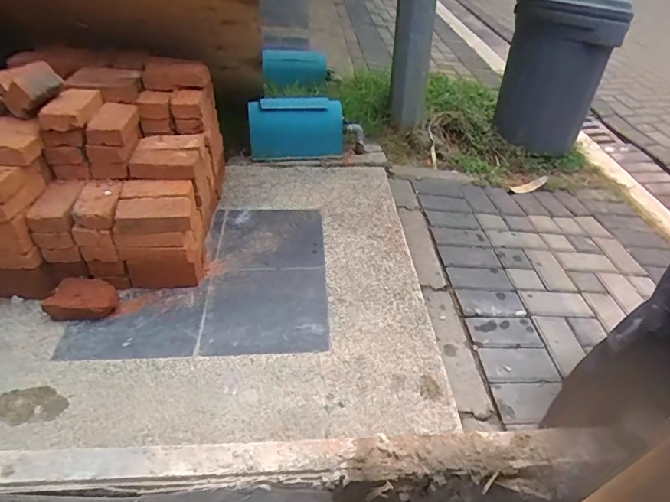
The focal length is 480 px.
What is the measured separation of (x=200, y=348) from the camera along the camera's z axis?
1.11 m

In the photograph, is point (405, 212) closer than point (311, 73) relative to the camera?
Yes

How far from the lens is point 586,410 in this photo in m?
0.56

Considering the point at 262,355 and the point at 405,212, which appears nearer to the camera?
the point at 262,355

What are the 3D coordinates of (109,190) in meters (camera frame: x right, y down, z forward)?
(-0.546, -0.149, 1.212)

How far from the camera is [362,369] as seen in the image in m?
1.07

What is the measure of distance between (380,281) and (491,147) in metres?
1.14

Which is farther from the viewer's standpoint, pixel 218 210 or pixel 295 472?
pixel 218 210

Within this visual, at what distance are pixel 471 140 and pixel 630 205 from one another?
71.7 cm

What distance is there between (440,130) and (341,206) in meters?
0.83

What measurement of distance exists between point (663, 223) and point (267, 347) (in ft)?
5.24

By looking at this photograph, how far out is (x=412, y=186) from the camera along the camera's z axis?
177.2cm

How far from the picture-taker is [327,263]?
138.6 centimetres

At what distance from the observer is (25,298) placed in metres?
1.21

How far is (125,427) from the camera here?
0.95 meters

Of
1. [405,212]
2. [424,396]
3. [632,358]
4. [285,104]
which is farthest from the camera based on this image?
[285,104]

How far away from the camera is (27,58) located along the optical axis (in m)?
1.23

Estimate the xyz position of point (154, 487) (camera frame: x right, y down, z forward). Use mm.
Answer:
(-197, 260, 542)

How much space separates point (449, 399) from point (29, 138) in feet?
3.56

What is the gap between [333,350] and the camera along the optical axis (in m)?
1.12

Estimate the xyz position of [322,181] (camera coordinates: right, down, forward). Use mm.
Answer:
(-43, -253, 1764)

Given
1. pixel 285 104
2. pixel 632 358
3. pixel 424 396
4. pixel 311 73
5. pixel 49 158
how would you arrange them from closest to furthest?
1. pixel 632 358
2. pixel 424 396
3. pixel 49 158
4. pixel 285 104
5. pixel 311 73

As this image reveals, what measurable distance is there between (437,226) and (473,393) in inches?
25.75
